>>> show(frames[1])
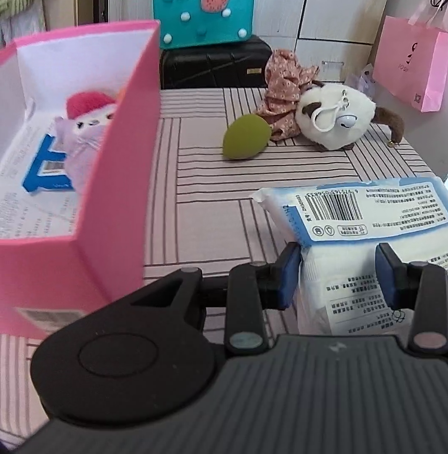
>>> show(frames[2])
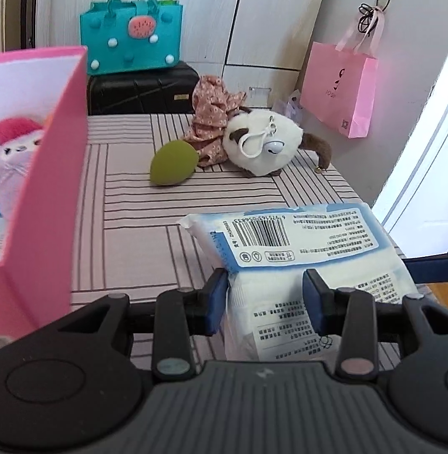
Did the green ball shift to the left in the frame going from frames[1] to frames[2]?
yes

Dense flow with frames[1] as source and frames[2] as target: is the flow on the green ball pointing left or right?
left

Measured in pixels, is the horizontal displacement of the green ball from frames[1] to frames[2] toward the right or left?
left

